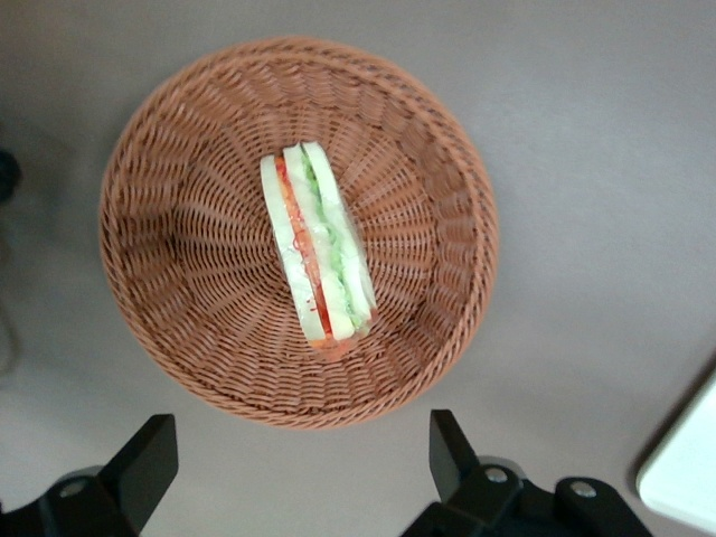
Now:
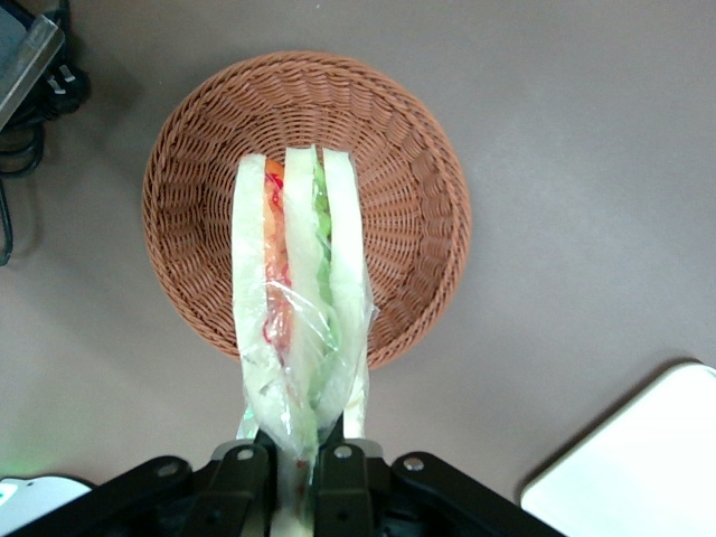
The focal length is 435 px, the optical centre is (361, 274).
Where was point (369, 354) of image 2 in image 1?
[416, 375]
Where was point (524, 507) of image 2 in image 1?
[645, 500]
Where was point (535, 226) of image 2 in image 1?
[565, 171]
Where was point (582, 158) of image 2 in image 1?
[599, 73]
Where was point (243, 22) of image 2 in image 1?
[161, 40]
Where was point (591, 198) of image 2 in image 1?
[623, 118]
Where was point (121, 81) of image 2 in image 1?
[49, 149]
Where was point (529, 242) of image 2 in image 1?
[563, 191]
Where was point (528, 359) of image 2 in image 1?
[600, 327]
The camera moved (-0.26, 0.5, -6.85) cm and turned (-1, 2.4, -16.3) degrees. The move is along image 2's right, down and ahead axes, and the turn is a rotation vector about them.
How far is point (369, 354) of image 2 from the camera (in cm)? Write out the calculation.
Same point in image 1: (416, 375)
Lens distortion: small
Corrected for the turn = (416, 375) rotated by (1, -2.4, 16.3) degrees = (368, 376)
Disparity in y = 376 − 354 = 22 px
Pixels from centre = 376 − 274 = 102 px
Depth = (focal length × move down − pixels from centre × move ahead) ÷ disparity = (435 × 0.5 − 102 × (-6.85)) ÷ 22 = (217.5 − (-698.7)) ÷ 22 = 916.2 ÷ 22 = 41.6 cm
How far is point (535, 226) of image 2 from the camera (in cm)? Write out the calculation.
Same point in image 1: (565, 171)
Lens distortion: small
Corrected for the turn = (565, 171) rotated by (1, -2.4, 16.3) degrees = (565, 223)
Disparity in x = 565 − 535 = 30 px
Pixels from centre = 565 − 361 = 204 px
Depth = (focal length × move right − pixels from centre × move ahead) ÷ disparity = (435 × (-0.26) − 204 × (-6.85)) ÷ 30 = (-113.1 − (-1397.4)) ÷ 30 = 1284.3 ÷ 30 = 42.8 cm
